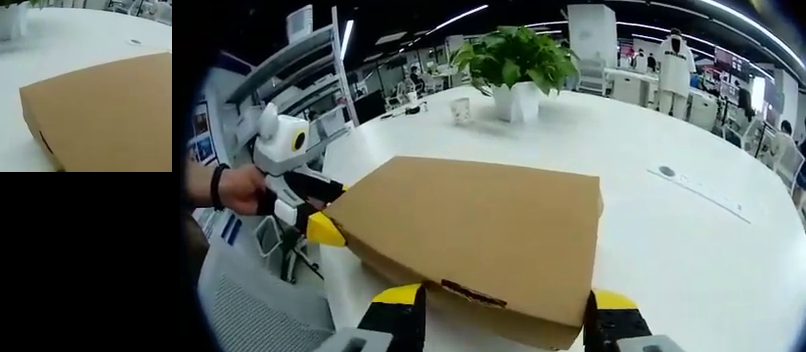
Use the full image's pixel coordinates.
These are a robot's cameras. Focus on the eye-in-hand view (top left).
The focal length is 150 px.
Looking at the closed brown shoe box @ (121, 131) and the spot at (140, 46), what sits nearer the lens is the closed brown shoe box @ (121, 131).
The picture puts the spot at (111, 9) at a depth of 117.1 inches.
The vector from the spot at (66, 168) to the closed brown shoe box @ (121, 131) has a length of 1.9 inches.
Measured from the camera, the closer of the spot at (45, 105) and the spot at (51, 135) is the spot at (51, 135).
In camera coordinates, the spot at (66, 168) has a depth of 3.3 inches.
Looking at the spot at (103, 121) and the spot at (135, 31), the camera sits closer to the spot at (103, 121).
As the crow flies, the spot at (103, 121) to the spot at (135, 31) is 27.1 inches.
